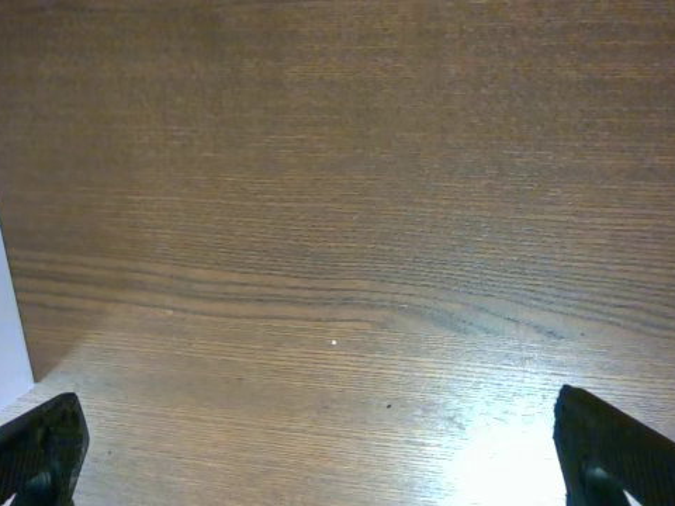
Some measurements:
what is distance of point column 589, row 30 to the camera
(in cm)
Approximately 22.5 centimetres.
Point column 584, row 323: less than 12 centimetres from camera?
No.
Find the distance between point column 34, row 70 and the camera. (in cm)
Approximately 24.3 centimetres.
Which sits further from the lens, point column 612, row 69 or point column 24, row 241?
Point column 24, row 241.
